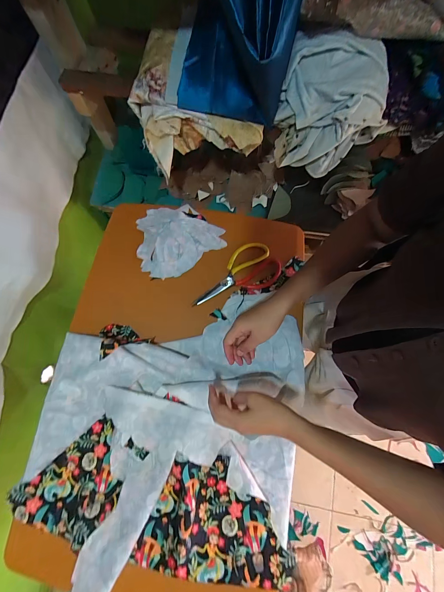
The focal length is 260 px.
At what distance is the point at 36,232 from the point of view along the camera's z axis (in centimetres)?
60.6

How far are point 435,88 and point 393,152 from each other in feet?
1.24

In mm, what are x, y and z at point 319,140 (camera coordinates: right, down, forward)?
(182, -290, 481)

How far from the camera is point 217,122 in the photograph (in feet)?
1.55

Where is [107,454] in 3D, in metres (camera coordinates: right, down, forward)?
(-0.213, 0.296, 0.482)

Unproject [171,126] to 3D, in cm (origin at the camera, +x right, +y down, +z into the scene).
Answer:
(-9.6, -32.3, 49.1)

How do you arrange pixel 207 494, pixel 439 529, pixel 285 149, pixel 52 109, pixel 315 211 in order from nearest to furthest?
1. pixel 439 529
2. pixel 207 494
3. pixel 285 149
4. pixel 52 109
5. pixel 315 211

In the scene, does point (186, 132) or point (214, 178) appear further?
point (214, 178)

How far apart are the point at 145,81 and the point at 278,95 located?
234mm

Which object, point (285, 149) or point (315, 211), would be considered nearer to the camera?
point (285, 149)

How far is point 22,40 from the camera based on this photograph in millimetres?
509

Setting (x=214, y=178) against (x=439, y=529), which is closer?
(x=439, y=529)

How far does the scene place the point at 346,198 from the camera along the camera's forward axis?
2.229 ft

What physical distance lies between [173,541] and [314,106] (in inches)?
30.26

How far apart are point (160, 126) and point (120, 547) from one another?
2.446 feet

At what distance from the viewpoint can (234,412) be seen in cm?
36.0

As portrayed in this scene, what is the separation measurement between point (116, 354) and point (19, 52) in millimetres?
631

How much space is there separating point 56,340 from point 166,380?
1.667 ft

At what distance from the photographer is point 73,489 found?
1.531 feet

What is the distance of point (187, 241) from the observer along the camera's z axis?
1.936 ft

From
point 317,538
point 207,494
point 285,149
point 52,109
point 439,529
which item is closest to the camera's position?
point 439,529

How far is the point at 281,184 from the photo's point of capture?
708mm

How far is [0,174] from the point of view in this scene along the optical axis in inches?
20.47
